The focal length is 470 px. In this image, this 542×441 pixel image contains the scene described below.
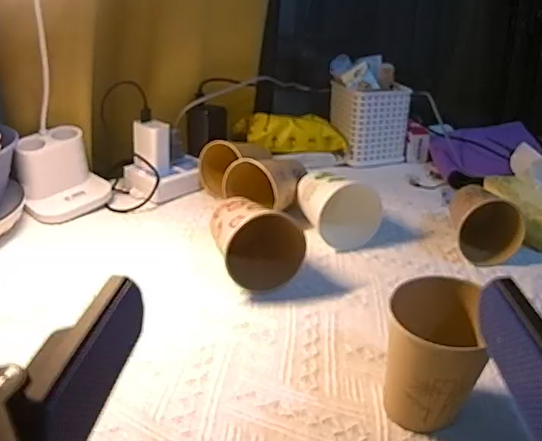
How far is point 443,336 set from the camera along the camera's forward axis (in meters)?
0.282

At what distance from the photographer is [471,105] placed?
1.218 metres

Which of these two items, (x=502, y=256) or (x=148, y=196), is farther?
(x=148, y=196)

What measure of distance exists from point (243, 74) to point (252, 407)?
1.497 ft

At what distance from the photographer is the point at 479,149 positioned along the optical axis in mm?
639

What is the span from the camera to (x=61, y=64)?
1.538 ft

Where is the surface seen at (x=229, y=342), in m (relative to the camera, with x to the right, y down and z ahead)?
(-0.031, 0.090, 0.333)

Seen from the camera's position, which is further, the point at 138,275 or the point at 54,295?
the point at 138,275

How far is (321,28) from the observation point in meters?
0.806

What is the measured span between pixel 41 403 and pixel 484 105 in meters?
1.357

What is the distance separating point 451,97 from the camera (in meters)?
1.185

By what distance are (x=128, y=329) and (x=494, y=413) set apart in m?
0.263

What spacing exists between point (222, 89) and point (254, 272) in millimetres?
299

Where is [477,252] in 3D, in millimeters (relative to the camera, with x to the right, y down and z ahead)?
(213, 37, 451)

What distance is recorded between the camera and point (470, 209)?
0.418 metres

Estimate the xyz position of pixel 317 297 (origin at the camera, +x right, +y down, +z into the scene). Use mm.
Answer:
(38, 66, 390)

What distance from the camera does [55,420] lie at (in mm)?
74

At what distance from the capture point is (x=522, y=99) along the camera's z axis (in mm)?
1125

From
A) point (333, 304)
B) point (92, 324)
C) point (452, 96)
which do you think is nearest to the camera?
point (92, 324)

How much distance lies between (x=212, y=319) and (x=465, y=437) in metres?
0.203

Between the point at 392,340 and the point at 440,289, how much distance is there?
0.183 ft

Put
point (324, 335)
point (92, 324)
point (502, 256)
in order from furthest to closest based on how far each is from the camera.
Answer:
1. point (502, 256)
2. point (324, 335)
3. point (92, 324)

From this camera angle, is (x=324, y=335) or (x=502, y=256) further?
(x=502, y=256)
